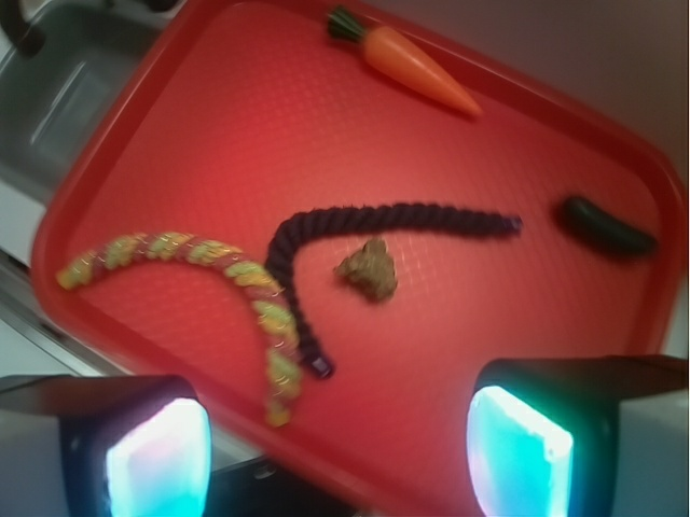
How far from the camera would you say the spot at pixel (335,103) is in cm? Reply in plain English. The spot at pixel (335,103) appears at a camera distance of 25.6 centimetres.
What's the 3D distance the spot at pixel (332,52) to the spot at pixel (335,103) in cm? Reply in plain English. The straight-line distance between the spot at pixel (332,52) and the spot at pixel (335,103) is 4.5 centimetres.
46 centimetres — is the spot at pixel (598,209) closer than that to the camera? Yes.
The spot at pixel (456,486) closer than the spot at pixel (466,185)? Yes.
